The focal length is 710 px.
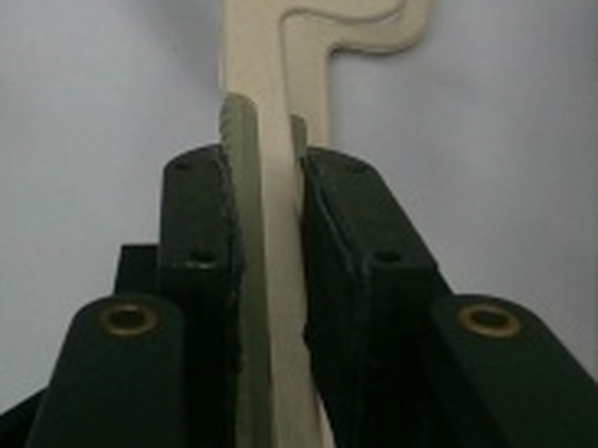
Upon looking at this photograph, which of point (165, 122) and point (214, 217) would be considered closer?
point (214, 217)

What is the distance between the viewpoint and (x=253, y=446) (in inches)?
3.38

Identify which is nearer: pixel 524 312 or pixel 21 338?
pixel 524 312

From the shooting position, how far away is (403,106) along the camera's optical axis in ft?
0.57

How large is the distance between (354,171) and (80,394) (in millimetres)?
51

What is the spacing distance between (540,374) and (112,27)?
149 millimetres

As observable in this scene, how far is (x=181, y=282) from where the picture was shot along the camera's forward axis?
7.5 cm

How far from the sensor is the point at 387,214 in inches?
3.43

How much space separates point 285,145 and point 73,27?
0.10 metres

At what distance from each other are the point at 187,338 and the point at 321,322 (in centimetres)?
1.9

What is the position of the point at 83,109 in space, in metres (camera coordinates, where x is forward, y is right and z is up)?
(0.172, -0.054, 0.029)

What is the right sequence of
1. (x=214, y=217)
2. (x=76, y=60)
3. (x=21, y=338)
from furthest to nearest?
1. (x=76, y=60)
2. (x=21, y=338)
3. (x=214, y=217)

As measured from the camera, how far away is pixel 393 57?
0.584ft

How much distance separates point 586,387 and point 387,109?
4.54 inches

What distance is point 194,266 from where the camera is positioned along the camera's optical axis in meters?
0.07

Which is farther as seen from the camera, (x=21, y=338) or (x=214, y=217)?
(x=21, y=338)

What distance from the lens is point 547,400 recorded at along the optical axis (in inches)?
2.47

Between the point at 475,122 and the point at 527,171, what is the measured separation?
0.02 m

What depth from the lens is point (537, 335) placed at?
0.237ft

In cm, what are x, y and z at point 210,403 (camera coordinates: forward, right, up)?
(7.8, -1.0, -1.9)

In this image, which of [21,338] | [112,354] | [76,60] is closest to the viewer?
[112,354]

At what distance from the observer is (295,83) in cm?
17.0

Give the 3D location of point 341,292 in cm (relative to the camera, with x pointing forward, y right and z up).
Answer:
(8.2, 0.4, -0.8)
